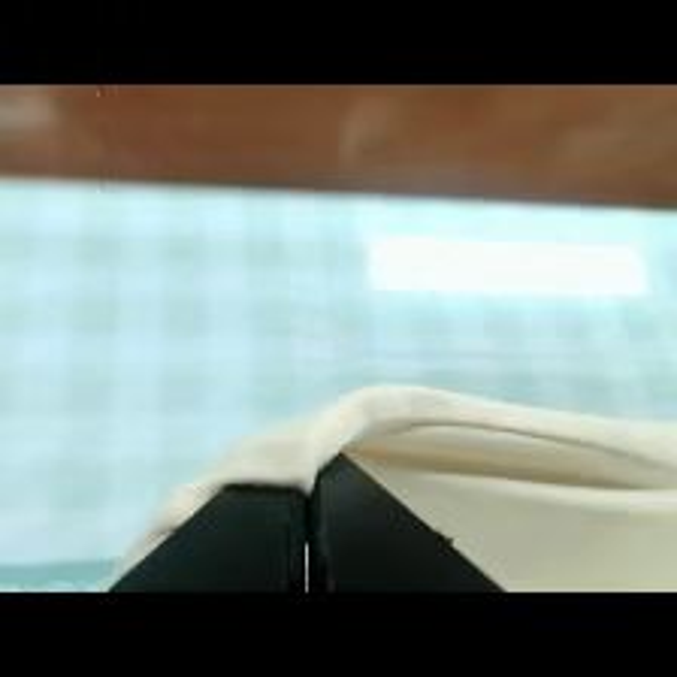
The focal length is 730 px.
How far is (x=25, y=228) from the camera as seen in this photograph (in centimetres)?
65.0

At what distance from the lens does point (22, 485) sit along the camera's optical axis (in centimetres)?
54.1

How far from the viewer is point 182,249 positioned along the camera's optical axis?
2.213ft

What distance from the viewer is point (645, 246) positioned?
804 millimetres

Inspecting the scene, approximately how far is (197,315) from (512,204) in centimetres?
37.6

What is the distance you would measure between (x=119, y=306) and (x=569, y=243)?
0.476m

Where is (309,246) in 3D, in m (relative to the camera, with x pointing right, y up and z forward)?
(-0.005, 0.101, 0.708)

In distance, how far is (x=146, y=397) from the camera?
23.46 inches

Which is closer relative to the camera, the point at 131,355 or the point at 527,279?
the point at 131,355

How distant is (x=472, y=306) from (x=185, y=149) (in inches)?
12.47

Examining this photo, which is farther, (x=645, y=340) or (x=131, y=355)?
(x=645, y=340)

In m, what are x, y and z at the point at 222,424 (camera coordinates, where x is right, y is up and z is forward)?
(-0.077, -0.061, 0.599)

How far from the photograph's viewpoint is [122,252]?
659mm

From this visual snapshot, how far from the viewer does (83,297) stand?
2.059ft

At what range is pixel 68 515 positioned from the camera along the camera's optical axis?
538 mm

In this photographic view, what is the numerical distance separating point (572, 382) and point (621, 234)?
0.698 ft

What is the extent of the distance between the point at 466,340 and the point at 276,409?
20.3cm

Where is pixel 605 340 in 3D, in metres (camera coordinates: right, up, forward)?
(0.293, 0.010, 0.733)

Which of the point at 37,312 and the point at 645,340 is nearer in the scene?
the point at 37,312

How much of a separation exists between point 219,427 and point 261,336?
96 mm

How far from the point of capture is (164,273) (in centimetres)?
65.7
